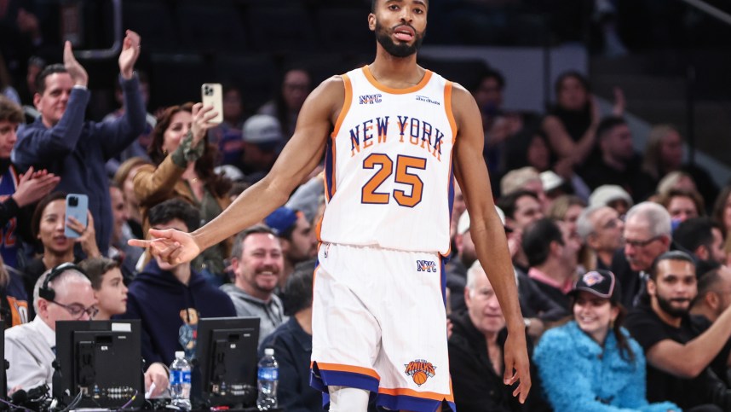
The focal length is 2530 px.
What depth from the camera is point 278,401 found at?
12.1 meters

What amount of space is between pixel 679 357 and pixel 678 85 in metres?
10.2

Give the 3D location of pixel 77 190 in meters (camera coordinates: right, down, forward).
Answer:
(-1.59, -0.08, 13.95)

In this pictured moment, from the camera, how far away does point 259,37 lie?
2323 centimetres

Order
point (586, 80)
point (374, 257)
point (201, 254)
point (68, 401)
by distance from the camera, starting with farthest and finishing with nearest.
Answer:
1. point (586, 80)
2. point (201, 254)
3. point (68, 401)
4. point (374, 257)

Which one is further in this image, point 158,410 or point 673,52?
point 673,52

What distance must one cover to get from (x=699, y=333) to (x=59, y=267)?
14.7 feet

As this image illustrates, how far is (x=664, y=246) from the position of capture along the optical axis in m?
16.4

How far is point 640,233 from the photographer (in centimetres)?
1636

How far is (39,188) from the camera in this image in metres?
13.3

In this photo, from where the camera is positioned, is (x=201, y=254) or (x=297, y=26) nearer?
(x=201, y=254)

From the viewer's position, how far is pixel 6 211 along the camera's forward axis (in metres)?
13.2

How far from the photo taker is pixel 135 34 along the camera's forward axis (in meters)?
14.3

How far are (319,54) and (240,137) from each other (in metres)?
3.09

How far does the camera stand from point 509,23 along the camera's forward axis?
24700 mm

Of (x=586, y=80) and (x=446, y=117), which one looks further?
(x=586, y=80)

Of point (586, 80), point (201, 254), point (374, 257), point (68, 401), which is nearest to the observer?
point (374, 257)

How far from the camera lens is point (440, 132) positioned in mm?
8244

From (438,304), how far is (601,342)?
564 centimetres

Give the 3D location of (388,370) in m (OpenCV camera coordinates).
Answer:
(0.07, 0.52, 8.04)

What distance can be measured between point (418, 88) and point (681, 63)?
16.0 m

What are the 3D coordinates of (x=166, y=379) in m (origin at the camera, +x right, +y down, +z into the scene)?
(-0.93, 0.81, 11.78)

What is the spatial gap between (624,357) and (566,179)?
7.96m
